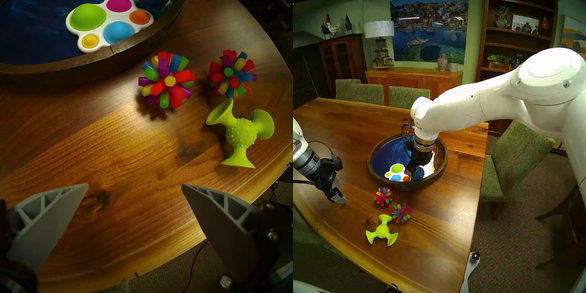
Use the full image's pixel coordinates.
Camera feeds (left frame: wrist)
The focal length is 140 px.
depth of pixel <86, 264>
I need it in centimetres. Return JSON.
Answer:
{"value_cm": 19.2}
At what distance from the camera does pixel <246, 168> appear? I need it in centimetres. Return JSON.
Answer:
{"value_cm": 24.6}
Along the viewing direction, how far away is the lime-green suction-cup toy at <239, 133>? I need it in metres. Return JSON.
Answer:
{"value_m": 0.202}
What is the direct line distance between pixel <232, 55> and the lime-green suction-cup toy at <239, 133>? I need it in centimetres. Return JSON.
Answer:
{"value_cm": 11.3}
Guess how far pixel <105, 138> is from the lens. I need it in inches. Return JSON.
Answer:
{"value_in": 8.2}
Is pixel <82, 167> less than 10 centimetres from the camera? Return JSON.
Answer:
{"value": false}
